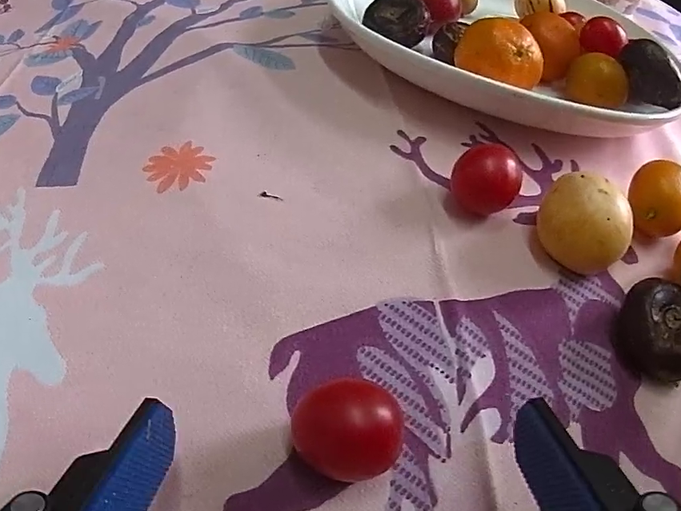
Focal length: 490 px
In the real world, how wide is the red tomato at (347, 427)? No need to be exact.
29 mm
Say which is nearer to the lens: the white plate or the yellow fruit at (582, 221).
the yellow fruit
